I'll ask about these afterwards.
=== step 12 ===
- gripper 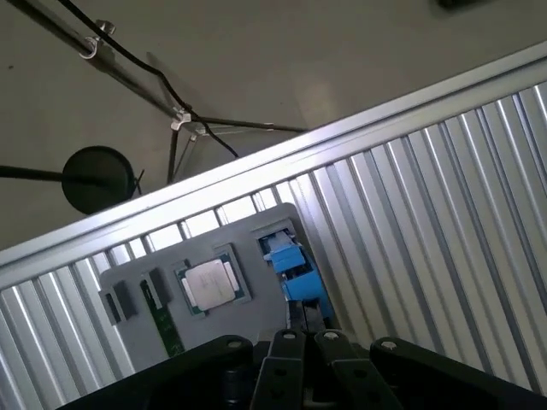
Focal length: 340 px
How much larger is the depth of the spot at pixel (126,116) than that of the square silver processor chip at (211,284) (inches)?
32.1 in
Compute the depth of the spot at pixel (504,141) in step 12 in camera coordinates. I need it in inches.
13.4 in
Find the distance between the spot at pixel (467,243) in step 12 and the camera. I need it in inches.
13.3 in
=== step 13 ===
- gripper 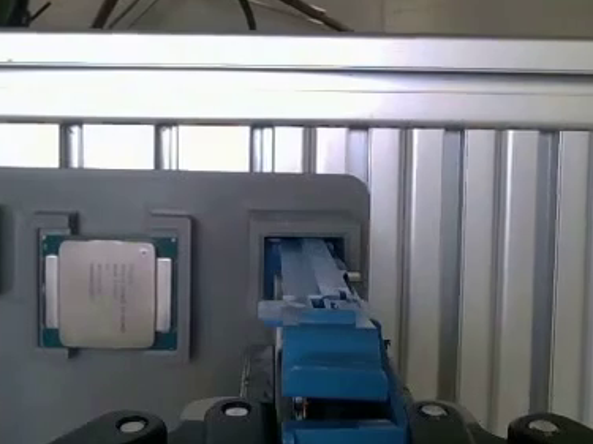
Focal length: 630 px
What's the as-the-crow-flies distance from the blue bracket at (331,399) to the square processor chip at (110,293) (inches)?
5.6 in
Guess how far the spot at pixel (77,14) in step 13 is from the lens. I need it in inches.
39.7 in
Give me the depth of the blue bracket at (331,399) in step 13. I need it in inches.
4.6 in
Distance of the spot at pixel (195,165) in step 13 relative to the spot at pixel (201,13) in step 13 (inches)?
32.6 in
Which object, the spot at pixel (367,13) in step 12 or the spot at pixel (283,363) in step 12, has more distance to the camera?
The spot at pixel (367,13) in step 12
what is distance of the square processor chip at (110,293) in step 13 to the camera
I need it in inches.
9.3 in
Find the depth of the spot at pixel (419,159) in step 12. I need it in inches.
13.6 in
